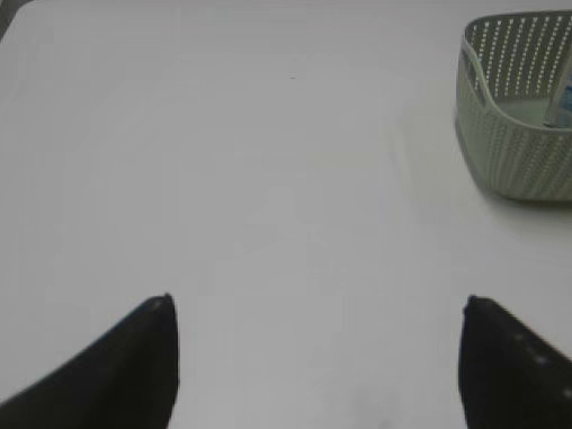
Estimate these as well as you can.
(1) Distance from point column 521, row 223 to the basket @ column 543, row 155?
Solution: 6.2 cm.
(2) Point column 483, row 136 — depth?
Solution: 43.5 cm.
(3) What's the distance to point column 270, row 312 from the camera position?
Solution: 39.9 cm.
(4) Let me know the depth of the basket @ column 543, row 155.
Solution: 41.5 cm.
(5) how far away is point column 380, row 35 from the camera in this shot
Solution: 62.6 cm.
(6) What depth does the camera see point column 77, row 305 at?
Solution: 40.4 cm.
